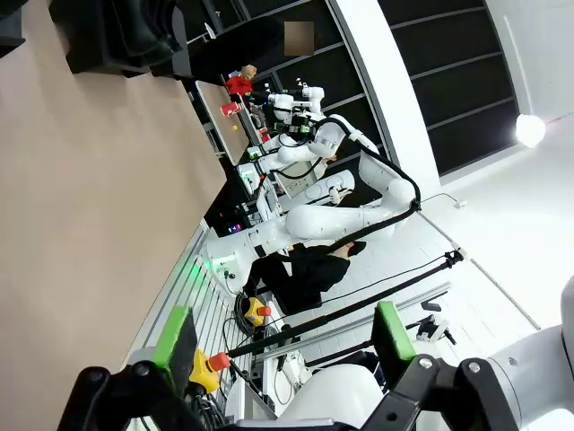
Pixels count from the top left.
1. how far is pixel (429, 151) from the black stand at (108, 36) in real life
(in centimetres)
My estimate is 483.0 cm.
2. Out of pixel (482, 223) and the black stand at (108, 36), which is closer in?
That would be the black stand at (108, 36).
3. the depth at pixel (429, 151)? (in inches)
Around 177.9 in.
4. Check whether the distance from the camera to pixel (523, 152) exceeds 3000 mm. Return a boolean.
true
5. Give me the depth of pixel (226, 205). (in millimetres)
Looks like 2240 mm.
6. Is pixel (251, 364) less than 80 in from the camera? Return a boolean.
true
